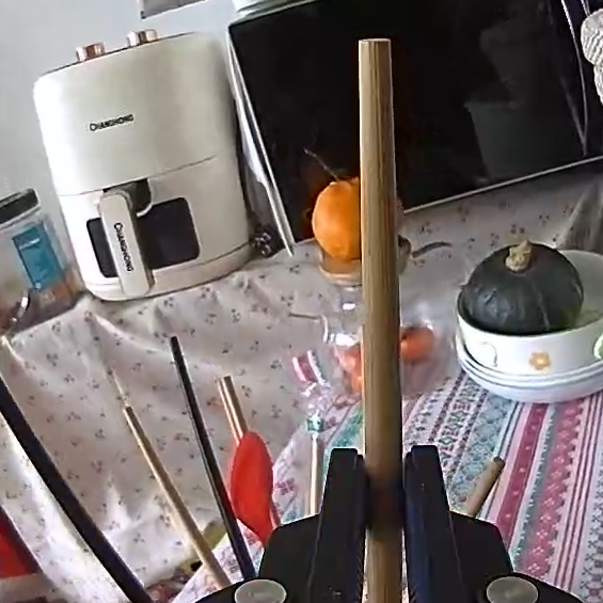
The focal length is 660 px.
(1) Is the dark squash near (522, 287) too wide to fit between gripper fingers that open to 4.8 cm? (yes/no)
Solution: yes
(2) Move the dark squash, not the camera: which way, horizontally, gets it centred in the image?
Solution: left
